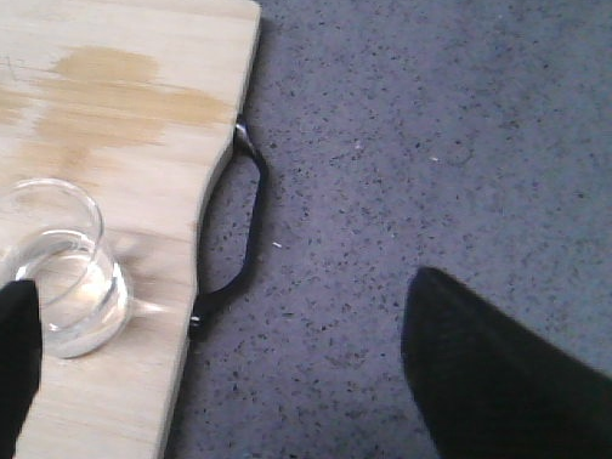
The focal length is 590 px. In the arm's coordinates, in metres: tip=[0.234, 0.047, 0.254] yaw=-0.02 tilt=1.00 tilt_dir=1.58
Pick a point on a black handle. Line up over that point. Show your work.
Black handle: at (211, 301)
Spot straight below the gripper: (255, 453)
Error right in the image ≈ -0.014 m
Error up in the image ≈ 0.055 m
Image right, in the arm's axes = (cos(yaw), sin(yaw)) = (cos(-0.02), sin(-0.02)) = (1.000, -0.020)
Image up, in the arm's axes = (-sin(yaw), cos(yaw)) = (0.020, 1.000)
Move = error right · image right + error up · image up = -0.014 · (1.000, -0.020) + 0.055 · (0.020, 1.000) = (-0.013, 0.055) m
New position = tip + move = (0.234, 0.047) + (-0.013, 0.055) = (0.221, 0.102) m
Distance to move = √((-0.013)² + 0.055²) = 0.057 m
Lined up already (within 0.02 m)? 0.057 ≥ 0.02, so no
